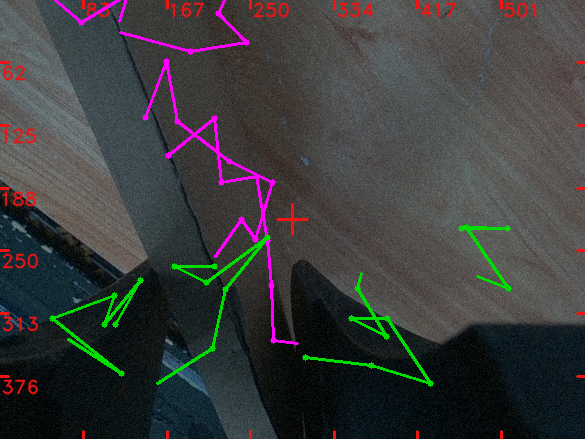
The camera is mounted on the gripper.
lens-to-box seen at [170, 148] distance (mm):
97
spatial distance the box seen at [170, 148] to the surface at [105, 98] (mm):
19
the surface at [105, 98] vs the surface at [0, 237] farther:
surface at [0, 237]
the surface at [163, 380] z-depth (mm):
306
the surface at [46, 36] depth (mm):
212
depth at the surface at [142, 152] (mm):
96
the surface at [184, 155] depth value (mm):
106
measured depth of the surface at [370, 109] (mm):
232
